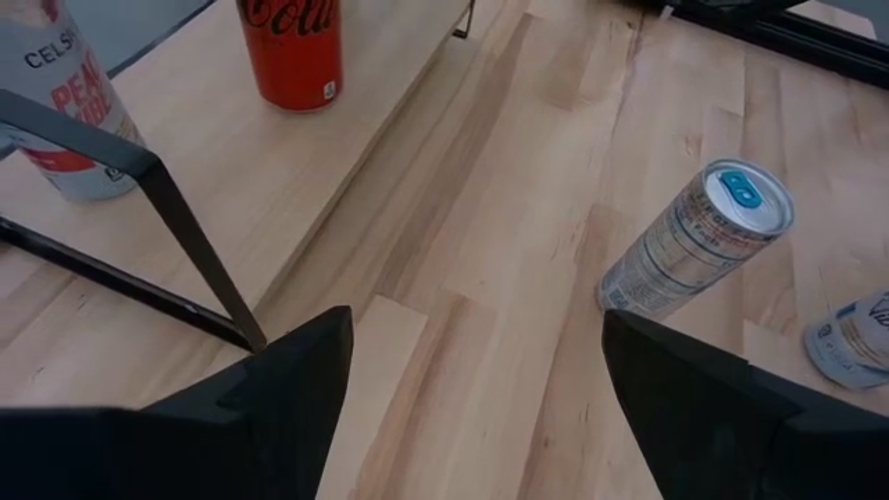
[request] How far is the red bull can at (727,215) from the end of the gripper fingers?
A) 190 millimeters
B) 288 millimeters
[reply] A
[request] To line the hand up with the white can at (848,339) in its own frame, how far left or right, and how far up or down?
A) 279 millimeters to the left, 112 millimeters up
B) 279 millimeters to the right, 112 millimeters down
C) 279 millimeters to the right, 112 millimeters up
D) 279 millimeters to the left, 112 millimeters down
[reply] B
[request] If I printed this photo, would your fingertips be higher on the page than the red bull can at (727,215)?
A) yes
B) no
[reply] B
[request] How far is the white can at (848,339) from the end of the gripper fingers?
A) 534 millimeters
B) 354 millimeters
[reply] B
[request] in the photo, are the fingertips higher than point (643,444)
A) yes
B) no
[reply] A
